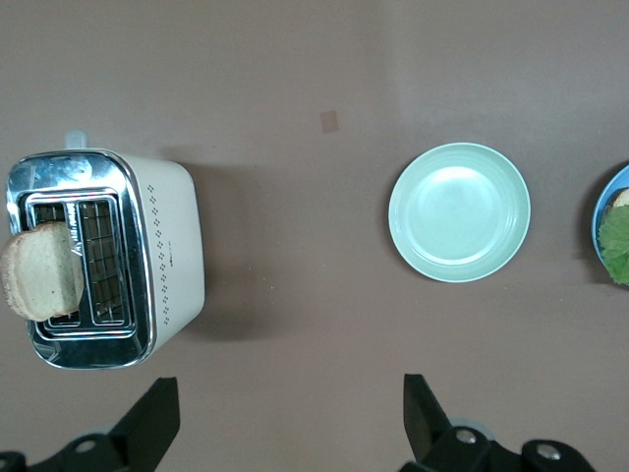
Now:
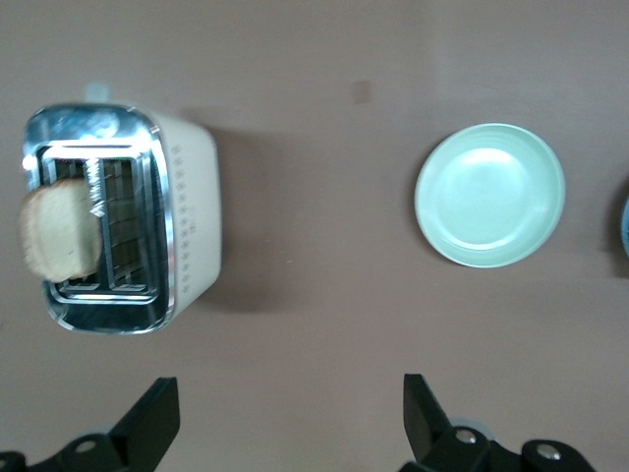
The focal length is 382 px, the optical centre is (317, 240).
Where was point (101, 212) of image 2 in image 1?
[81, 252]
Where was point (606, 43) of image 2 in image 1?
[555, 63]
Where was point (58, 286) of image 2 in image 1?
[42, 325]
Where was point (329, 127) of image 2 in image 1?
[301, 156]
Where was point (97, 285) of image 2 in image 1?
[80, 322]
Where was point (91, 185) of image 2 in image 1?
[71, 226]
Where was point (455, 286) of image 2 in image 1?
[436, 302]
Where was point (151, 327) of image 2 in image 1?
[134, 360]
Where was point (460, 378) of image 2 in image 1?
[449, 393]
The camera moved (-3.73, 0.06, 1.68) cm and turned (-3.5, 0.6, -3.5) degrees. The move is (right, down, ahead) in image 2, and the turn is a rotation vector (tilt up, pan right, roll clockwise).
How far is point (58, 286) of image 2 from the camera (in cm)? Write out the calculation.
Match in image 1: (42, 325)
Lens distortion: small
With the camera's turn undone = (42, 325) rotated by (3.5, -0.6, 3.5) degrees = (35, 284)
Shift in x = 35 - 58 = -23 px
Pixels from centre = 35 - 317 = -282 px
Depth = (focal length * move right - pixels from centre * move ahead) / shift = (382 * (-3.73) - (-282) * 1.68) / (-23) = (-1424.86 - (-473.76)) / (-23) = -951.1 / (-23) = 41.4 cm
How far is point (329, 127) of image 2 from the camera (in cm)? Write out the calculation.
Match in image 1: (301, 156)
Lens distortion: small
With the camera's turn undone = (301, 156) rotated by (3.5, -0.6, 3.5) degrees = (303, 130)
Shift in x = 303 - 329 = -26 px
Pixels from centre = 303 - 317 = -14 px
Depth = (focal length * move right - pixels from centre * move ahead) / shift = (382 * (-3.73) - (-14) * 1.68) / (-26) = (-1424.86 - (-23.52)) / (-26) = -1401.34 / (-26) = 53.9 cm
